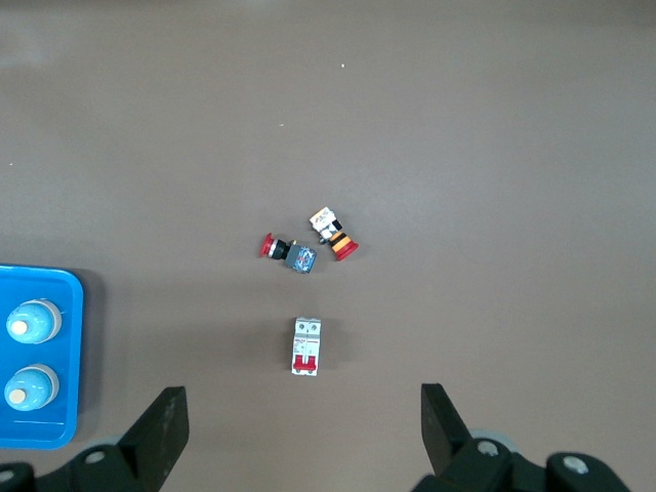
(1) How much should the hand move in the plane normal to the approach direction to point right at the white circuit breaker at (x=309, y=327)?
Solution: left 1.6cm; down 10.0cm
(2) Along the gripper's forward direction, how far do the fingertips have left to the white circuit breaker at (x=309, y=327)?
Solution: 39.1cm
